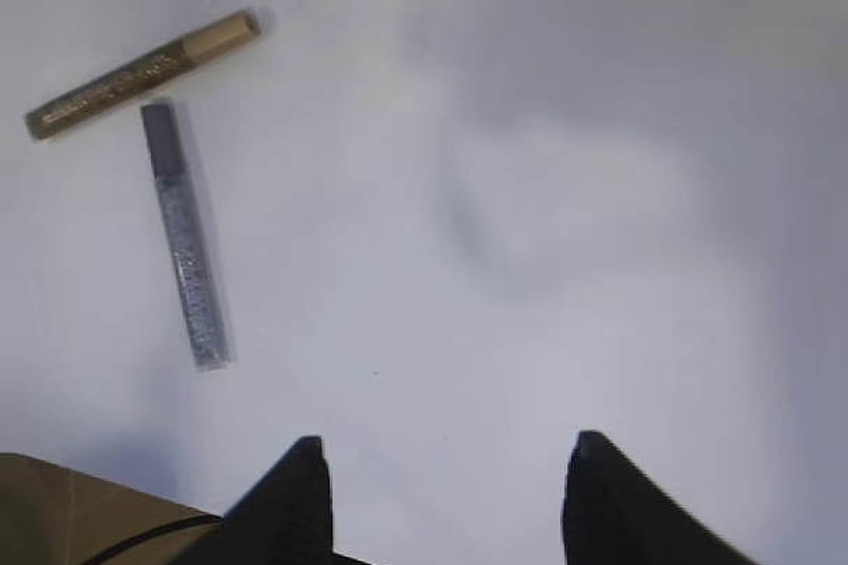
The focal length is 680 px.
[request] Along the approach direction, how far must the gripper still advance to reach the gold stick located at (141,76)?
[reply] Around 24.4 cm.
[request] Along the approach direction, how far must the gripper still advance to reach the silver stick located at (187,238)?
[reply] Around 22.5 cm.
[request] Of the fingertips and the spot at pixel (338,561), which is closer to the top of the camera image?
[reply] The fingertips.
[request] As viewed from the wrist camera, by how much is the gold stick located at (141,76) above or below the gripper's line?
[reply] Up by 3.9 cm.
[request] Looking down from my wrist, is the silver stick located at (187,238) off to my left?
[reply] Yes.
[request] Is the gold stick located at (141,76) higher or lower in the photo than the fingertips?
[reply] Higher.
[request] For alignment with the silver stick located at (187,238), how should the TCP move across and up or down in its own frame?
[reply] Left by 12.1 cm / down by 3.4 cm.
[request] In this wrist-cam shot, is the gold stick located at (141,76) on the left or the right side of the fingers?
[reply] Left.
